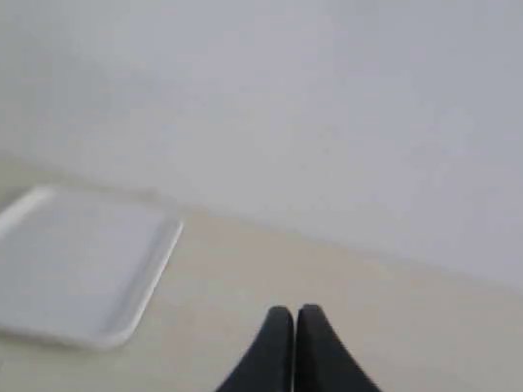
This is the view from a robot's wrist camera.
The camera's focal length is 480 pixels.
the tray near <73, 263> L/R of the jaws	left
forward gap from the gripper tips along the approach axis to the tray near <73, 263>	12.5 inches
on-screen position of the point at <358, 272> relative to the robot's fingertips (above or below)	above
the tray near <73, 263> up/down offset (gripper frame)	down: 5.3 inches
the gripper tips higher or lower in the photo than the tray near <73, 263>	lower
